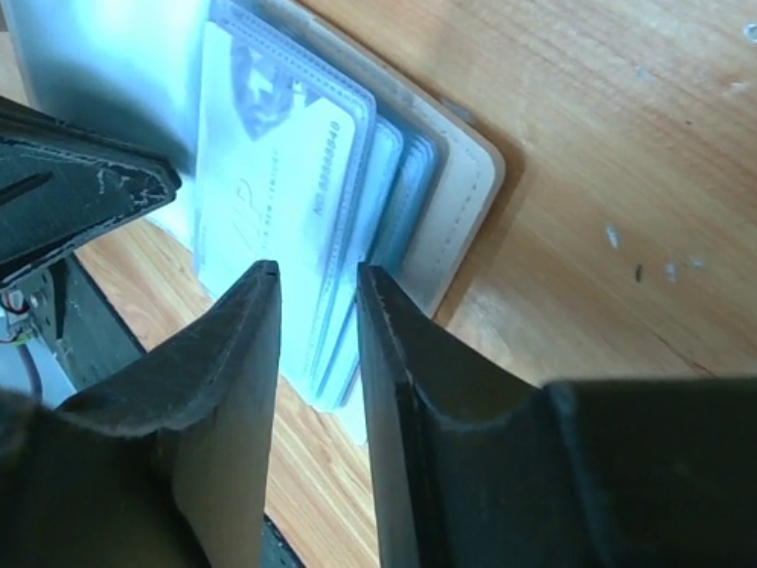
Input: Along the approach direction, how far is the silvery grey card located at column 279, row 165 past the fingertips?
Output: Something like 2.4 centimeters.
